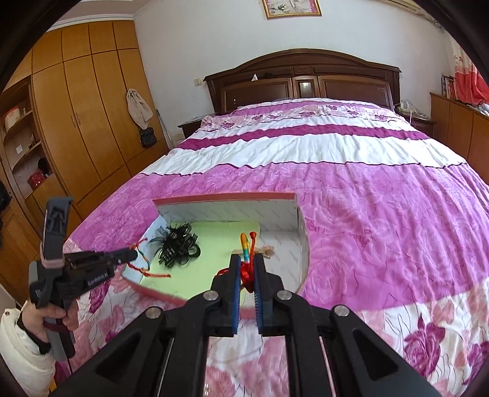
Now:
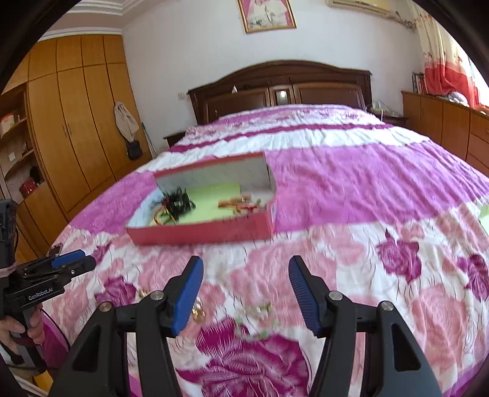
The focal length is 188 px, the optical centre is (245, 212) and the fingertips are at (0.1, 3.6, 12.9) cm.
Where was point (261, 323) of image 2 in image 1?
out of view
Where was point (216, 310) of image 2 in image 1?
out of view
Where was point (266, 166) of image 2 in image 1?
[296, 207]
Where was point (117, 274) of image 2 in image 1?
[118, 329]
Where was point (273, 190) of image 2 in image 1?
[302, 241]
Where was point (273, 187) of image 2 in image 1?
[303, 239]
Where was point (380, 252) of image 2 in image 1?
[407, 347]
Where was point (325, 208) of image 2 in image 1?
[362, 282]
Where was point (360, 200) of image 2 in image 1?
[402, 268]
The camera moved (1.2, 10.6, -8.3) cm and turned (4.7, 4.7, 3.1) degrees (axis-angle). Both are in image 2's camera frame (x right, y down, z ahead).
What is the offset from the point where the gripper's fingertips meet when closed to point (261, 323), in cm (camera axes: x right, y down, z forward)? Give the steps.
Match in image 1: out of view, so can't triangulate
Depth by eye ~ 16.4 cm
Right of the camera ~ 1.7 cm
Down from the camera ~ 11.2 cm
Offset = (right, down, depth) - fingertips = (1.7, 11.2, 16.4) - (0.1, 3.6, 12.9) = (1.6, 7.6, 3.5) cm
Between the fingers? no
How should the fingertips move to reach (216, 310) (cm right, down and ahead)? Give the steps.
Match in image 1: out of view, so can't triangulate
Depth by eye ~ 18.8 cm
Right of the camera ~ -3.1 cm
Down from the camera ~ 11.0 cm
Offset = (right, down, depth) - fingertips = (-3.1, 11.0, 18.8) - (0.1, 3.6, 12.9) = (-3.2, 7.4, 5.9) cm
Between the fingers? no
